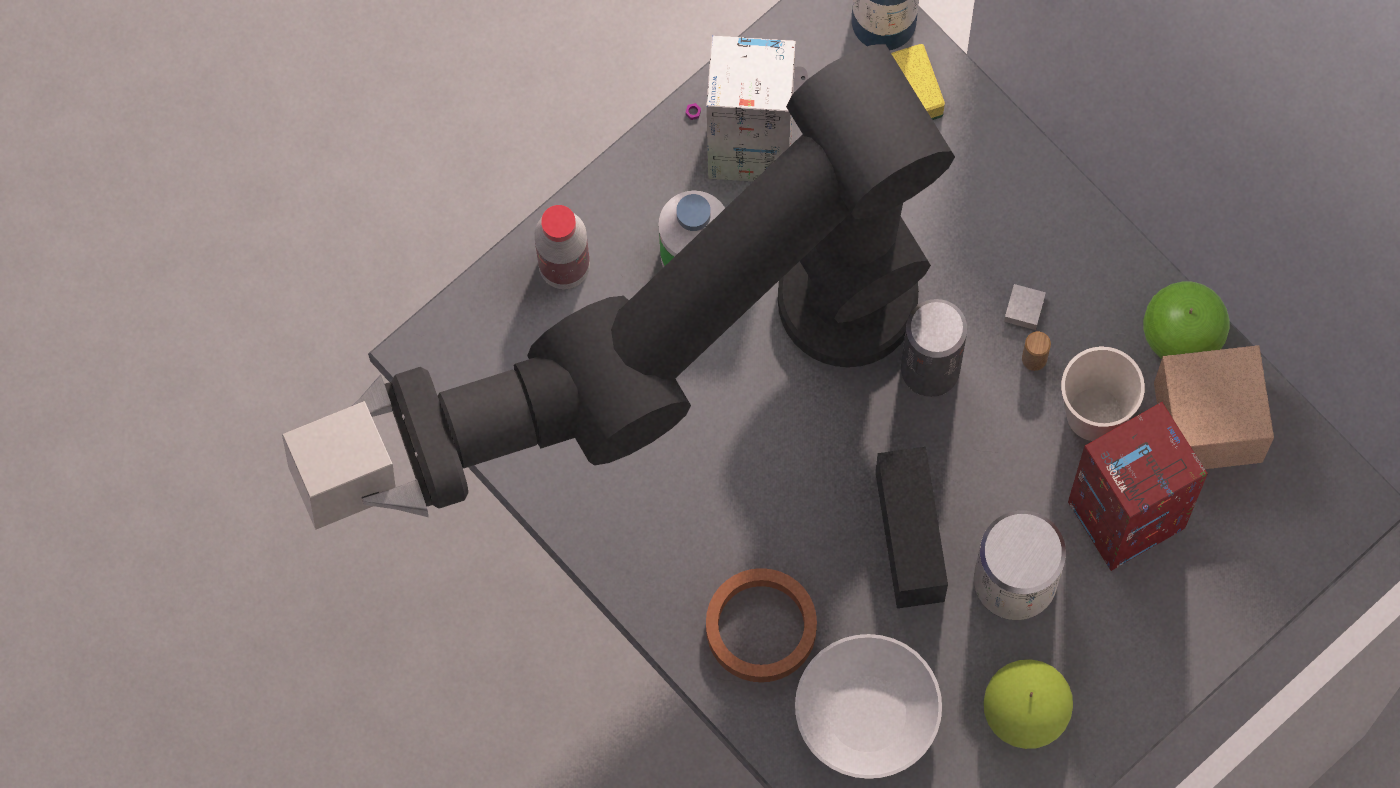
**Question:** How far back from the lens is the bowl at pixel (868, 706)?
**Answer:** That's 3.73 meters.

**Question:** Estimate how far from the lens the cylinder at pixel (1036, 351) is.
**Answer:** Estimated at 3.77 meters.

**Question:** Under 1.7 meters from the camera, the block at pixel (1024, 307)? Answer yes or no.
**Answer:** no

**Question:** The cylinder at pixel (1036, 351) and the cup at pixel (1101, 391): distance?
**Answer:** My estimate is 0.08 meters.

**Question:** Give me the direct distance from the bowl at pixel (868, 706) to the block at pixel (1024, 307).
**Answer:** Roughly 0.39 meters in a straight line.

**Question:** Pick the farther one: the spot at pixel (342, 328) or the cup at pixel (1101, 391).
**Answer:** It's the spot at pixel (342, 328).

